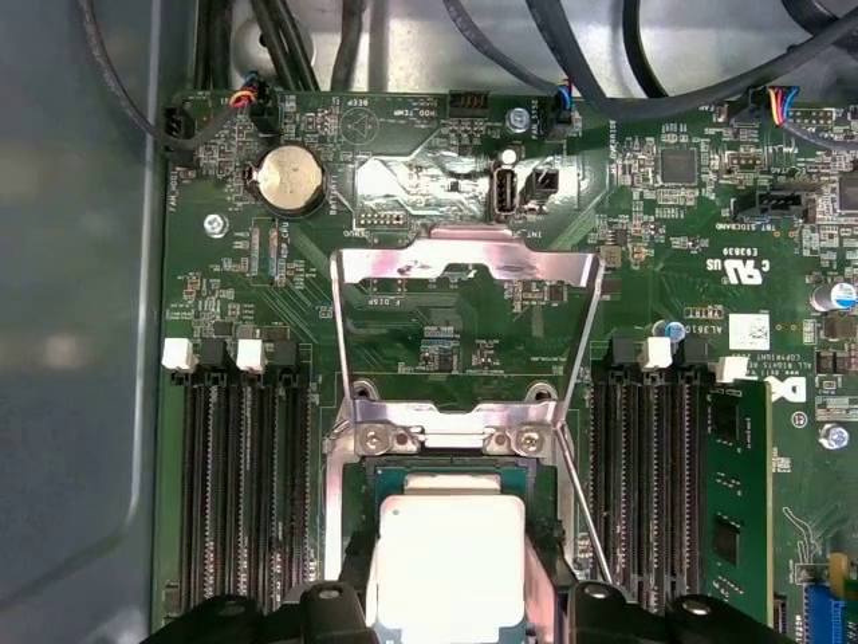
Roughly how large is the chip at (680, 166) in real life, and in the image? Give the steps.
Actual span: about 1.1 cm
Edge pixels: (661, 165), (695, 167)
Apparent span = sqrt((695 - 661)^2 + (167 - 165)^2) = 34 px
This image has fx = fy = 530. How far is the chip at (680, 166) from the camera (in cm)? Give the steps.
Depth = focal length * actual span / apparent span = 530 * 1.1 / 34 = 17.1 cm
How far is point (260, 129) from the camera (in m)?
0.17
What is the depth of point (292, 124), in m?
0.17
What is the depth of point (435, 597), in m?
0.15
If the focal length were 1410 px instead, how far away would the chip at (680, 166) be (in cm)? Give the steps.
Depth = focal length * actual span / apparent span = 1410 * 1.1 / 34 = 45.6 cm
